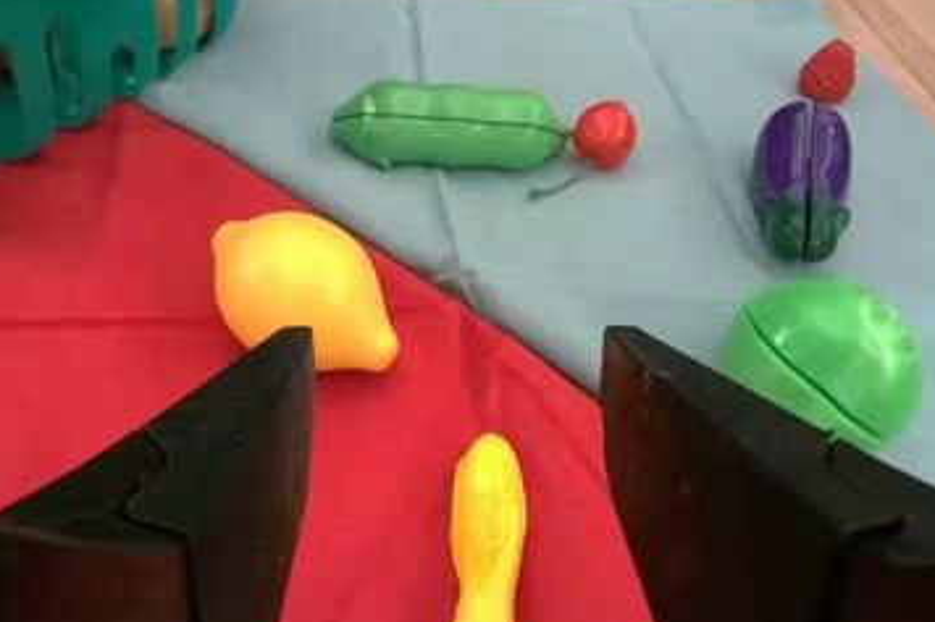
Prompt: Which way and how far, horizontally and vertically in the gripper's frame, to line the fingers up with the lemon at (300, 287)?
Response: left 0.033 m, down 0.041 m

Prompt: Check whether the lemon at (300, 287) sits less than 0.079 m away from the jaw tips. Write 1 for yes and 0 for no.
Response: 0

